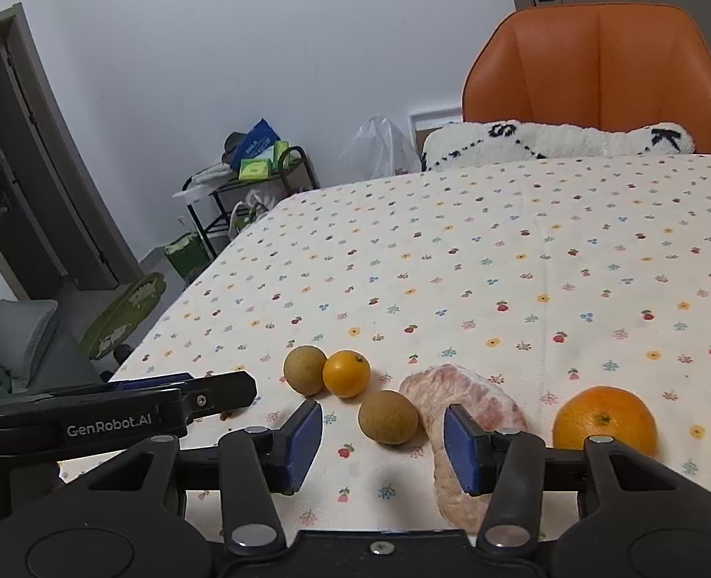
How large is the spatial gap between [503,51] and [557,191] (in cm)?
47.8

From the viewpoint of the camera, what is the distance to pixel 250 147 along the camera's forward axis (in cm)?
179.5

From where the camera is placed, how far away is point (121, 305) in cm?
233.3

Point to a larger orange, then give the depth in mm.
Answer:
(606, 419), 129 mm

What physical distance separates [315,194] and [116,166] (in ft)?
7.81

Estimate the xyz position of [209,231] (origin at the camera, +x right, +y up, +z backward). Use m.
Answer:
(-0.767, 0.307, -2.170)

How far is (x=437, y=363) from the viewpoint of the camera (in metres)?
0.23

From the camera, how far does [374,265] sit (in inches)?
13.11

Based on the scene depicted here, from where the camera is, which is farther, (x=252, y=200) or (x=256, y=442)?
(x=252, y=200)

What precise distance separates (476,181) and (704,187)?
222 mm

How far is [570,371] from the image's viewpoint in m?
0.19

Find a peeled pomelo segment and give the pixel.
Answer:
(462,395)

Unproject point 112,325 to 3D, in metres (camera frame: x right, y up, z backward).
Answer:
(-1.376, -0.189, -2.160)

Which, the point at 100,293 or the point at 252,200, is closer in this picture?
the point at 252,200

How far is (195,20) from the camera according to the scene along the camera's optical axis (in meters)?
1.60

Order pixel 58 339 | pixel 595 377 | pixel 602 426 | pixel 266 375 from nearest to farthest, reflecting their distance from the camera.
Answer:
pixel 602 426 → pixel 595 377 → pixel 266 375 → pixel 58 339

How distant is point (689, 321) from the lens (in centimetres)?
18.3

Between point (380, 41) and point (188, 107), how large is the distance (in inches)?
40.43

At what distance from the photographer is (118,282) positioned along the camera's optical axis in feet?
8.51
